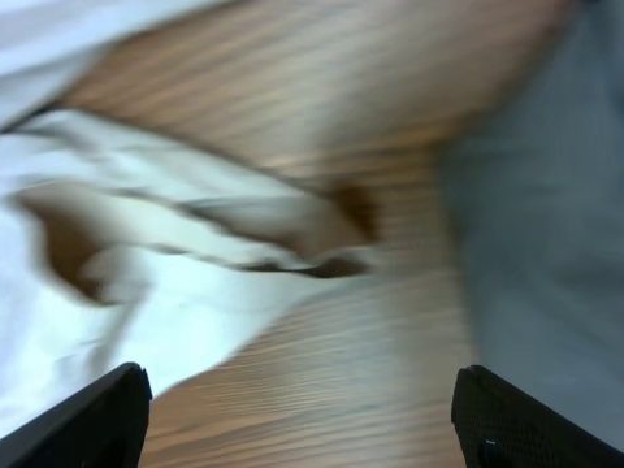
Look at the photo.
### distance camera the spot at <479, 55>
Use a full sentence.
The picture puts the spot at <479, 55> at a depth of 18.8 cm.

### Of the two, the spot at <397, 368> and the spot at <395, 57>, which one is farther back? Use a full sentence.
Out of the spot at <397, 368> and the spot at <395, 57>, the one further from the camera is the spot at <397, 368>.

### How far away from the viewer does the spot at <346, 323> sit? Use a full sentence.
Seen from the camera, the spot at <346, 323> lies at a depth of 24.5 cm.

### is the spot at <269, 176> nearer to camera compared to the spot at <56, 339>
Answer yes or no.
Yes.

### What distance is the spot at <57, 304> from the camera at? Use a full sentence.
The spot at <57, 304> appears at a camera distance of 26.7 cm.

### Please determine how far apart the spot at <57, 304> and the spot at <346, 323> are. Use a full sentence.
The vector from the spot at <57, 304> to the spot at <346, 323> has a length of 18.6 cm.

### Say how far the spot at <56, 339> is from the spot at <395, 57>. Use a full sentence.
Measured point to point, the spot at <56, 339> and the spot at <395, 57> are 27.3 cm apart.

